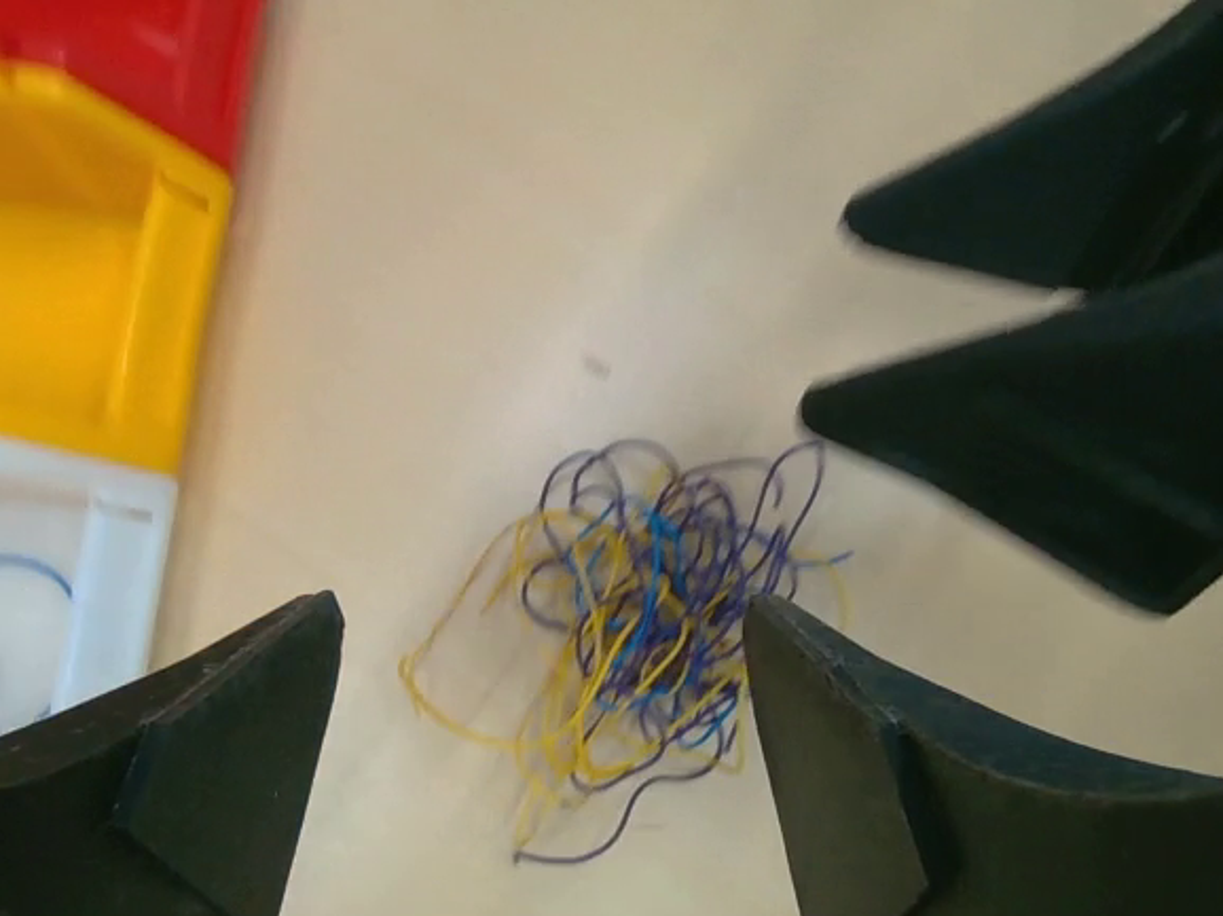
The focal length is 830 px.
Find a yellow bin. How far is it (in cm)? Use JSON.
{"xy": [56, 227], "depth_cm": 33.7}
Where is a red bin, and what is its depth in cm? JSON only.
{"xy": [166, 58], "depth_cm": 31.0}
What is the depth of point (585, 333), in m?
0.358
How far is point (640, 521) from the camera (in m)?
0.348
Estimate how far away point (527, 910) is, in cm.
32.2
